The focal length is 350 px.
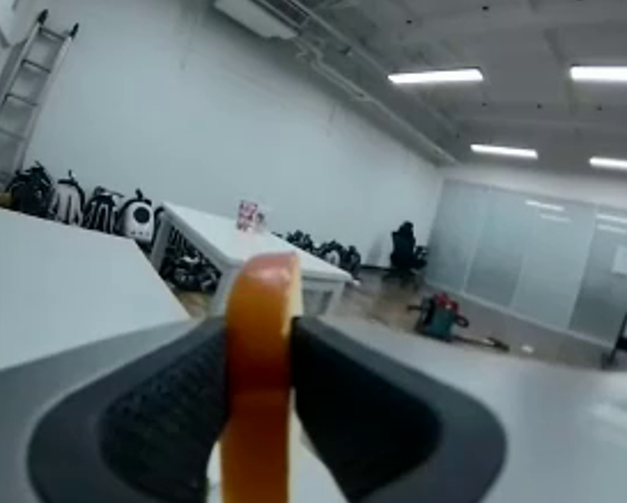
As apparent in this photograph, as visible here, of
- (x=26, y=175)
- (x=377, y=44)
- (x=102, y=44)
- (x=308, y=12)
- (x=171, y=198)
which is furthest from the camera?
(x=377, y=44)

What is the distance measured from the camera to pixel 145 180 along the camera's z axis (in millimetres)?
3341

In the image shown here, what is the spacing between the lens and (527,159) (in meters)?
6.076

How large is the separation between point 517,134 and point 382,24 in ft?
12.622

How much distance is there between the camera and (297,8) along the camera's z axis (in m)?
3.152

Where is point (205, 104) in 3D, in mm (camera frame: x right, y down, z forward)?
(-1201, -1627, 3510)

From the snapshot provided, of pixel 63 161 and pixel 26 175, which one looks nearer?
pixel 26 175

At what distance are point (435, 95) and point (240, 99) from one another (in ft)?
12.198

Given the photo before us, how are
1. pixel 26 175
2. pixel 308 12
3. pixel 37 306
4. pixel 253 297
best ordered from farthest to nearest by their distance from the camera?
pixel 308 12, pixel 26 175, pixel 37 306, pixel 253 297

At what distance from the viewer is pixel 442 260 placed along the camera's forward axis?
6.879 metres

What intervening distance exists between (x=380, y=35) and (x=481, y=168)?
3.563 metres

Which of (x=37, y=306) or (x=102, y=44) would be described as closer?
(x=37, y=306)

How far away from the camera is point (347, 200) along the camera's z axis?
548.7 cm

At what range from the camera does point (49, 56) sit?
7.524 feet

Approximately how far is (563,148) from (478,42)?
327.9cm

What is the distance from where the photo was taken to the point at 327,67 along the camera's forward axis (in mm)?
4066

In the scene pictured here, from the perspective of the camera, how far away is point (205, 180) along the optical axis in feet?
12.492

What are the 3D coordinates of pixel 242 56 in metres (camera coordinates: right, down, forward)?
(-0.809, -2.311, 3.616)

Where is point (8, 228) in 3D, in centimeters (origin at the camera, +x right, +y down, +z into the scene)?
(-60.1, -0.7, 54.0)

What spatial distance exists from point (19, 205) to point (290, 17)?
3.318m

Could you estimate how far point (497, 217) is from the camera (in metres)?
6.332

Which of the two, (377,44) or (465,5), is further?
(377,44)

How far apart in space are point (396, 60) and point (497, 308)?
467.6cm
